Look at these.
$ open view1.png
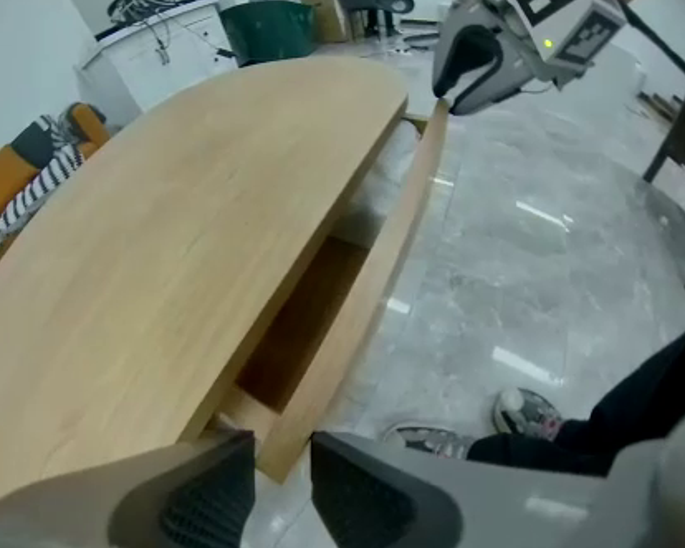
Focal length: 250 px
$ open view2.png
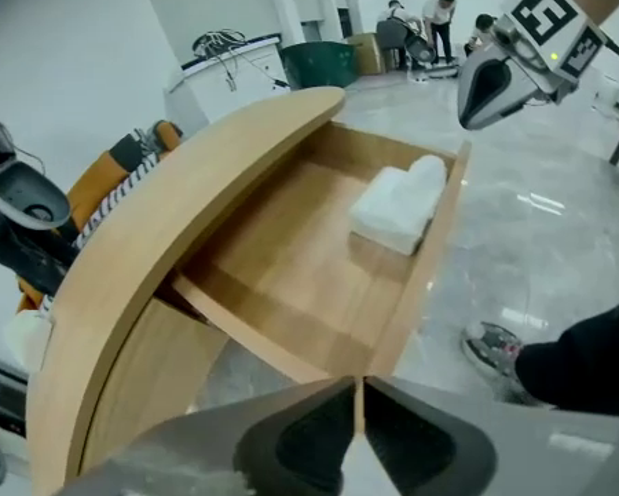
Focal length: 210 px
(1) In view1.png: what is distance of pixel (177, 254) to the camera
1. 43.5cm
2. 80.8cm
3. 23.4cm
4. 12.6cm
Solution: 4.
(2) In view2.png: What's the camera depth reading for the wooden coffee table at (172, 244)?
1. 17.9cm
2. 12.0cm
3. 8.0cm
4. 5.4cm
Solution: 1.
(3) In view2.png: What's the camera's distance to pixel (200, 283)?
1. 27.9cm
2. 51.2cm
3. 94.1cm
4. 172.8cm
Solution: 1.
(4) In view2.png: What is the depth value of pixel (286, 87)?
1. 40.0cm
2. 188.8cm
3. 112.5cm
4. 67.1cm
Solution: 2.
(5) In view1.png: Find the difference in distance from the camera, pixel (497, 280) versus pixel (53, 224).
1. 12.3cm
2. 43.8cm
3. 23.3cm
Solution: 2.
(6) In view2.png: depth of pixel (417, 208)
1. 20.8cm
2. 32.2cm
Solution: 1.
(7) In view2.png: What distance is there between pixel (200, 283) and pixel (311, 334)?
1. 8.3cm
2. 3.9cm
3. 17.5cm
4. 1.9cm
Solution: 3.
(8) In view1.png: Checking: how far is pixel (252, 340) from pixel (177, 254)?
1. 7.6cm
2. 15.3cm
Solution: 1.
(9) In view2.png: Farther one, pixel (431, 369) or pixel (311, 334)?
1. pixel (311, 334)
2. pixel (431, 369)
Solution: 2.
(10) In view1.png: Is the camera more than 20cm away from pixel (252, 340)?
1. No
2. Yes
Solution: 1.
